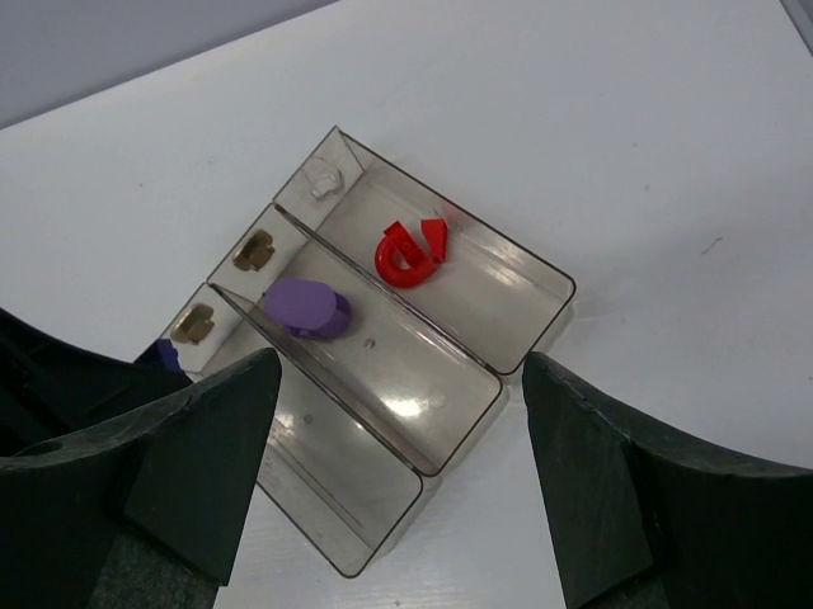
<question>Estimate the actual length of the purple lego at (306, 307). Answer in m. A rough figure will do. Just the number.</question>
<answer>0.07</answer>
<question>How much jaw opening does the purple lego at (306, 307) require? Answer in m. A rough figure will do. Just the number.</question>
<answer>0.04</answer>
